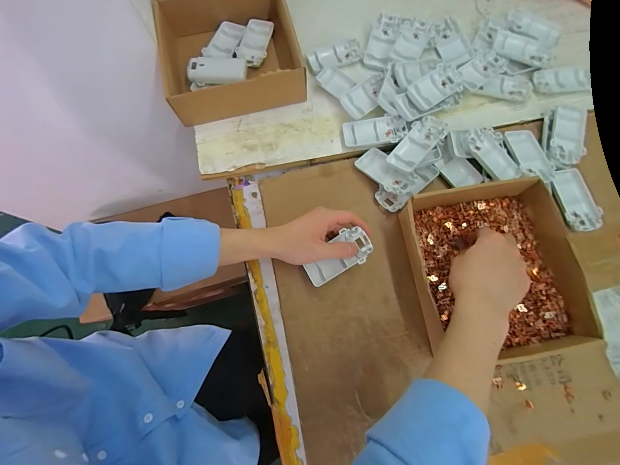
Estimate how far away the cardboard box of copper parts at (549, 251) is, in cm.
38.9
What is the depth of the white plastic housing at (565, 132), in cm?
47.6
